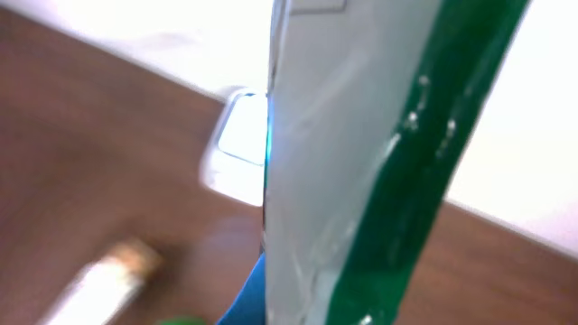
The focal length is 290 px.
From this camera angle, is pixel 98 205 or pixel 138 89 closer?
pixel 98 205

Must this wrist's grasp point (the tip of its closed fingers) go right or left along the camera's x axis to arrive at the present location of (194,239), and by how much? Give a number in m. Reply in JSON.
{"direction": "left", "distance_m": 0.111}

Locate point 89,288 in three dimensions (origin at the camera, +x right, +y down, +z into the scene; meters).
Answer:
(-0.181, 0.117, 0.267)

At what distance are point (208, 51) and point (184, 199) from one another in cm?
20.3

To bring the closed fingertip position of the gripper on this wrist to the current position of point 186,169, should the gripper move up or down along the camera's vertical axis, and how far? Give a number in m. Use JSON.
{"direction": "up", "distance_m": 0.024}

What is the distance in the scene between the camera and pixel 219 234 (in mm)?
364

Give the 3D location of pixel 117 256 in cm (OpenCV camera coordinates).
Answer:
(-16.8, 9.5, 28.9)

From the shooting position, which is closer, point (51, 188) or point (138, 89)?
point (51, 188)

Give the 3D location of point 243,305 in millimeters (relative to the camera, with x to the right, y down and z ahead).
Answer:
(-9, 31, 62)

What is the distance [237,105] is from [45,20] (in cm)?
38.8

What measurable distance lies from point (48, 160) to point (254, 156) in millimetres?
265

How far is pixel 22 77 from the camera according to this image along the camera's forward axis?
1.396 feet

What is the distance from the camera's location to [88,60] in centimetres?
46.5

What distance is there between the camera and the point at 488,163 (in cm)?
37.1

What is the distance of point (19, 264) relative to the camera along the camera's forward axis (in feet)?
1.004

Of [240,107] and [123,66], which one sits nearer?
[240,107]

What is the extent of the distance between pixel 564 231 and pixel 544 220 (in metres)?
0.033

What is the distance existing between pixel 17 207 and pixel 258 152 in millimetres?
284

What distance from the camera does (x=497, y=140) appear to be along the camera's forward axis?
33.9 centimetres

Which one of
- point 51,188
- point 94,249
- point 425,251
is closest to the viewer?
point 94,249

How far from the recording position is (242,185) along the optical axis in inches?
14.27

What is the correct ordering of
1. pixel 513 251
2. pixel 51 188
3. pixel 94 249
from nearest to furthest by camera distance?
pixel 94 249 → pixel 51 188 → pixel 513 251

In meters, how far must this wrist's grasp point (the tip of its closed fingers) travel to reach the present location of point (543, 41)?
0.303

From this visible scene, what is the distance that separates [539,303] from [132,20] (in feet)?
2.271

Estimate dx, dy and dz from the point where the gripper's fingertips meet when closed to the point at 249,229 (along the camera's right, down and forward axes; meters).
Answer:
(-0.047, 0.052, 0.280)

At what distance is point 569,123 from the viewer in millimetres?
293

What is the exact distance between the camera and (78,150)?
0.384 m
